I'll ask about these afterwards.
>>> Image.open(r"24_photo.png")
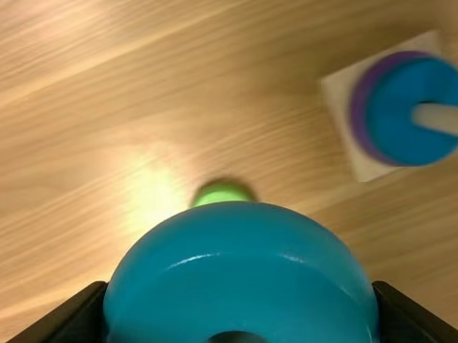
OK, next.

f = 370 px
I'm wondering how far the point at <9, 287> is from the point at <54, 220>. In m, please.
0.078 m
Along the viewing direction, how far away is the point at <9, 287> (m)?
0.316 m
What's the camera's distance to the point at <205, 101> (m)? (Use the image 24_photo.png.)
0.279 m
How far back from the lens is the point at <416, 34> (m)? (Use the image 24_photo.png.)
0.267 m
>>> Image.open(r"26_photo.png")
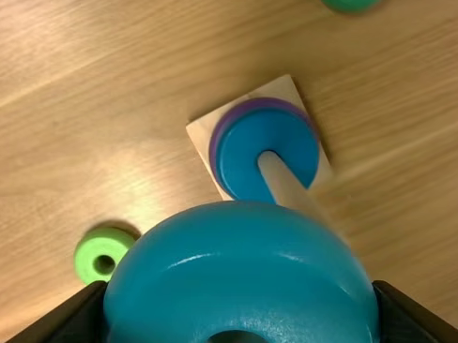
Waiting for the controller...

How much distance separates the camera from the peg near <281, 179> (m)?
0.180 m
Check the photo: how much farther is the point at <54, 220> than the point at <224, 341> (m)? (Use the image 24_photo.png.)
0.214 m
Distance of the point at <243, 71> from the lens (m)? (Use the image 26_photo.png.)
0.277 m
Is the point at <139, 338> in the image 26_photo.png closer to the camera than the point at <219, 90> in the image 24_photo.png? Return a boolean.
true
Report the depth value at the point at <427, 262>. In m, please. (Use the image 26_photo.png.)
0.318 m
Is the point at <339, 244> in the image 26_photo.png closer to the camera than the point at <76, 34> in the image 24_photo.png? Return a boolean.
true
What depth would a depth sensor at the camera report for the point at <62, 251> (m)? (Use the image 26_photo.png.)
0.304 m
